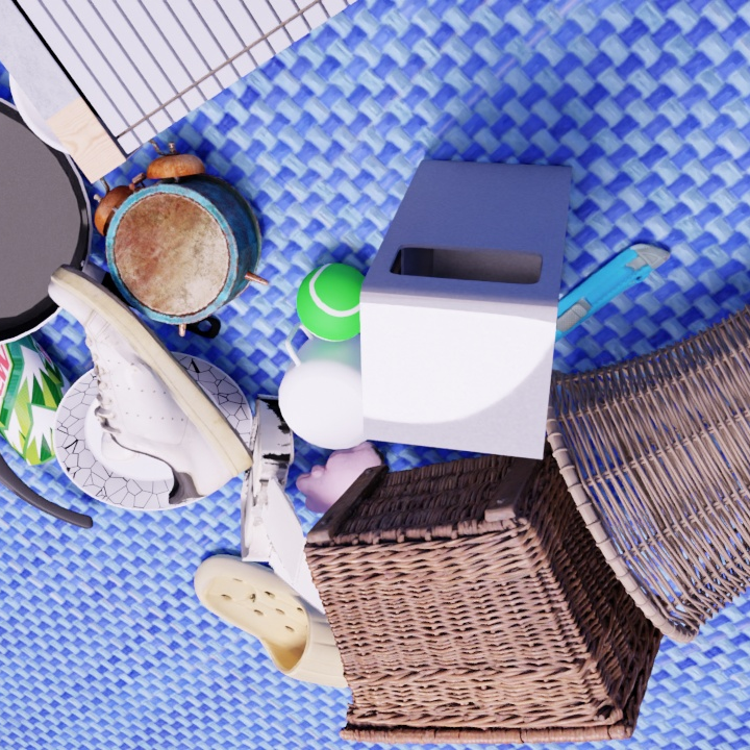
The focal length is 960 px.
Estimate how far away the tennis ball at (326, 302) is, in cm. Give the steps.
Opposite edges: (332, 262), (332, 341)
Actual size across the line of sight ≈ 6.6 cm
Size in the image = 341 - 262 = 79 px
Distance from the camera = focal length · actual size / size in the image = 960 · 6.6 / 79 = 80.2 cm
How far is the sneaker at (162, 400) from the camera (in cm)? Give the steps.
Opposite edges: (50, 276), (230, 479)
Actual size across the line of sight ≈ 23.4 cm
Size in the image = √((230 - 50)² + (479 - 276)²) = 271 px
Distance from the camera = focal length · actual size / size in the image = 960 · 23.4 / 271 = 82.9 cm
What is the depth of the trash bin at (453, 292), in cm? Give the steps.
Opposite edges: (470, 162), (470, 452)
Actual size across the line of sight ≈ 20.4 cm
Size in the image = 452 - 162 = 290 px
Distance from the camera = focal length · actual size / size in the image = 960 · 20.4 / 290 = 67.5 cm
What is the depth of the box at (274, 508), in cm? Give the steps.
Opposite edges: (271, 396), (308, 603)
Actual size across the line of sight ≈ 19.4 cm
Size in the image = √((308 - 271)² + (603 - 396)²) = 210 px
Distance from the camera = focal length · actual size / size in the image = 960 · 19.4 / 210 = 88.7 cm
